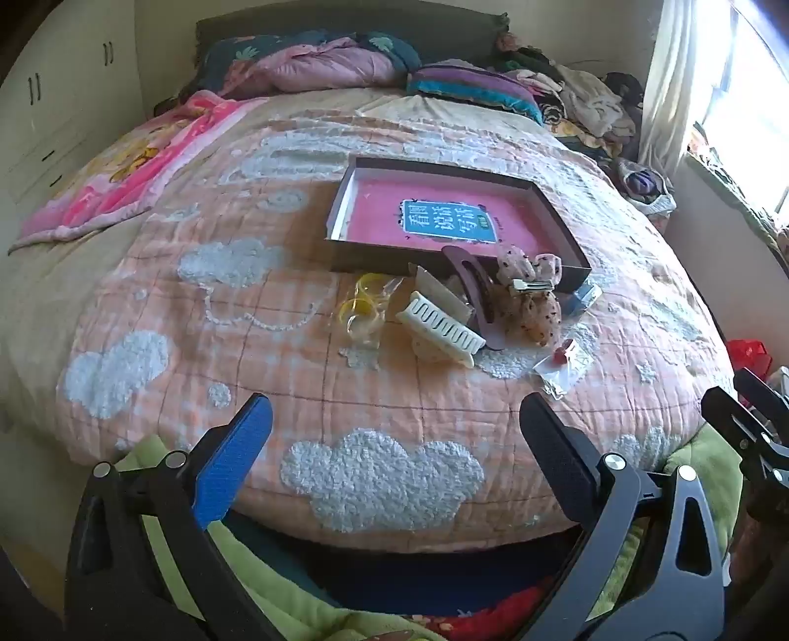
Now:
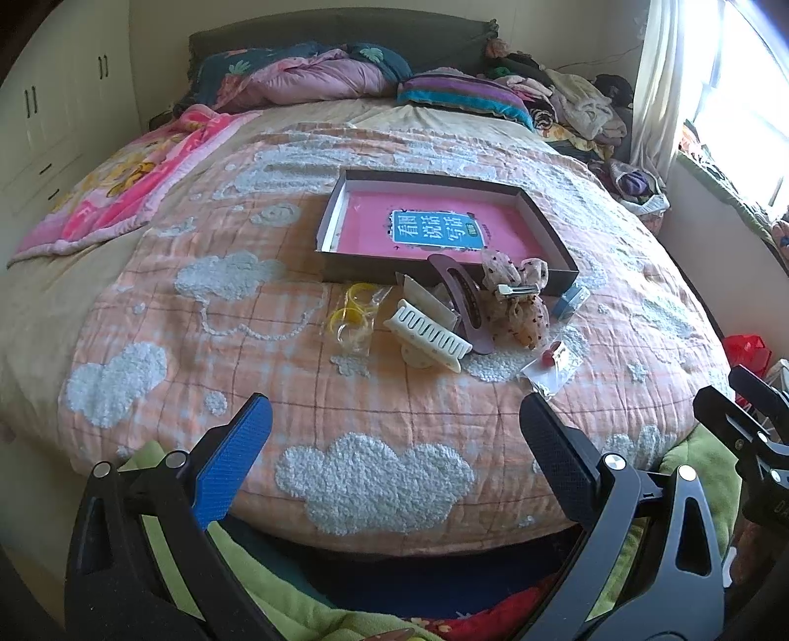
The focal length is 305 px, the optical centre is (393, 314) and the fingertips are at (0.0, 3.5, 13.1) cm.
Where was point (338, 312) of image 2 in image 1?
[347, 302]
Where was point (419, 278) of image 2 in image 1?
[432, 270]
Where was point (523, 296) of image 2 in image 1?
[537, 291]
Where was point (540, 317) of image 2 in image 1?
[553, 313]
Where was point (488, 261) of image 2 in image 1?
[503, 254]
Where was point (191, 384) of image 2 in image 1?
[193, 375]
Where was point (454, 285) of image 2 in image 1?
[468, 278]
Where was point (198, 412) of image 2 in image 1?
[201, 404]
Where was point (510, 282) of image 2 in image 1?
[525, 277]
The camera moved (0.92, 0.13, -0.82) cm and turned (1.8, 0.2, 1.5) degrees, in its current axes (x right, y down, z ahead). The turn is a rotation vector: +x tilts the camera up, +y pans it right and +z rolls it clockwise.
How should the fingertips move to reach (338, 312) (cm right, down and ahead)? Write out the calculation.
Match in image 1: (347, 302)
Lens distortion: small
Corrected for the turn = (347, 302) rotated by (-1.8, -0.2, -1.5) degrees = (346, 313)
Disparity in x = 346 - 338 = 8 px, too small to triangulate
Depth ≈ 28.0 cm
Right of the camera ≈ -5.2 cm
Down from the camera ≈ -0.2 cm
From the fingertips = (right, down, depth) - fingertips = (-5.2, -0.2, 28.0) - (0.0, 3.5, 13.1) = (-5.2, -3.7, 14.9) cm
Would the fingertips close on that exact spot? no
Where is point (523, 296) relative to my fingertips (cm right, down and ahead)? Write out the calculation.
Match in image 1: (537, 291)
Lens distortion: too large to triangulate
Depth ≈ 26.6 cm
Right of the camera ≈ 12.1 cm
Down from the camera ≈ -1.7 cm
From the fingertips = (right, down, depth) - fingertips = (12.1, -1.7, 26.6) - (0.0, 3.5, 13.1) = (12.1, -5.2, 13.5) cm
Would the fingertips close on that exact spot? no
